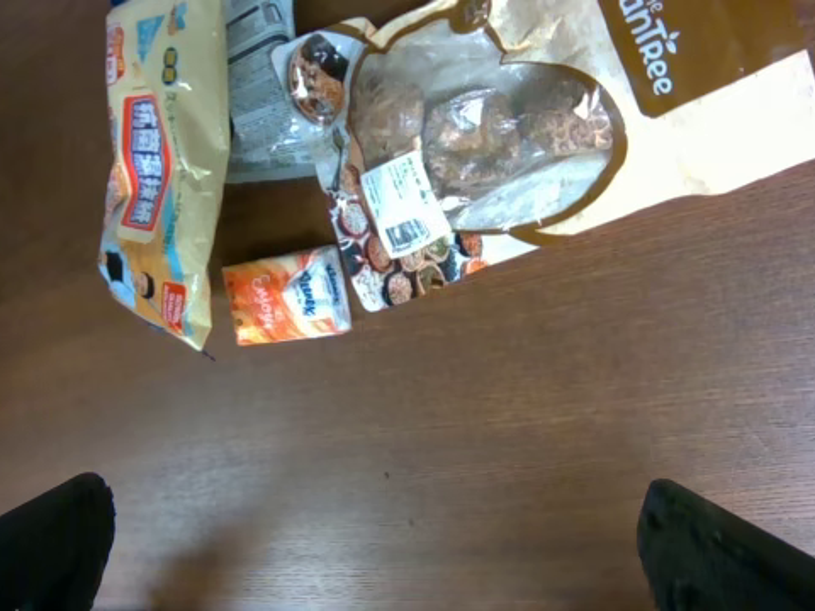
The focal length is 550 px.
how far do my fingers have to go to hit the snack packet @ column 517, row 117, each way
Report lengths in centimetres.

6.7 cm right, 4.3 cm up, 20.4 cm forward

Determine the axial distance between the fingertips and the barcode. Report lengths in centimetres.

21.7 cm

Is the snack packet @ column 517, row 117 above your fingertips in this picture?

yes

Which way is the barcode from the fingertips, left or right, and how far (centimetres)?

1.6 cm right

